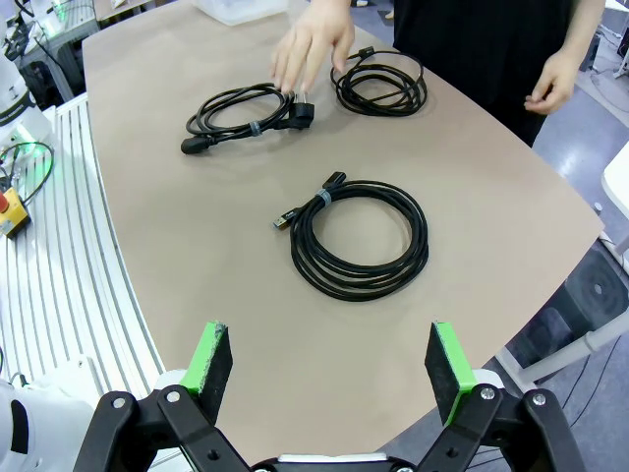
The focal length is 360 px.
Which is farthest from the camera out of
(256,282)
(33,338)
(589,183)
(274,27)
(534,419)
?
(589,183)

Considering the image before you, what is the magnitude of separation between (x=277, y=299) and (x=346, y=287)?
7.2cm

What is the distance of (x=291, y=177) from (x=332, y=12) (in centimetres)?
24.5

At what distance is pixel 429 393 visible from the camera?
0.308m

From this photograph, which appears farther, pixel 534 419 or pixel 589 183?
pixel 589 183

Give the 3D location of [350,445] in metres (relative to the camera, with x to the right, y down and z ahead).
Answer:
(0.032, 0.181, 0.284)

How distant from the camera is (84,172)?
2.201ft

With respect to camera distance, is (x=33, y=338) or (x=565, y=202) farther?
(x=33, y=338)

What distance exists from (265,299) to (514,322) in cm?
27.3

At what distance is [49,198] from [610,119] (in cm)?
356.6

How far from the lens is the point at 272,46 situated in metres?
0.644

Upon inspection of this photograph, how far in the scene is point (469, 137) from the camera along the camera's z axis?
0.497m

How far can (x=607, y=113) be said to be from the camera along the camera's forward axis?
2155 mm

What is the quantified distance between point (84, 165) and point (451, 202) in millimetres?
760

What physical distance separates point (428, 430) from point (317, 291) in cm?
92.7

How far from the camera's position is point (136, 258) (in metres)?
0.386

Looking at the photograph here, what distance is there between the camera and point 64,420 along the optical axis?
325 millimetres

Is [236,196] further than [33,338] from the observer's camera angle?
No

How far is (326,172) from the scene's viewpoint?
45.4 centimetres

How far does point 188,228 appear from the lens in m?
0.408

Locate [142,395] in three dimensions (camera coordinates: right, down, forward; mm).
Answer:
(-245, 213, 429)

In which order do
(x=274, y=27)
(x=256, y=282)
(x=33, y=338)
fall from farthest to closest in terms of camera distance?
(x=274, y=27) → (x=33, y=338) → (x=256, y=282)

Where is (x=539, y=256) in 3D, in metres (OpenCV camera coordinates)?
(0.283, 0.014, 0.387)
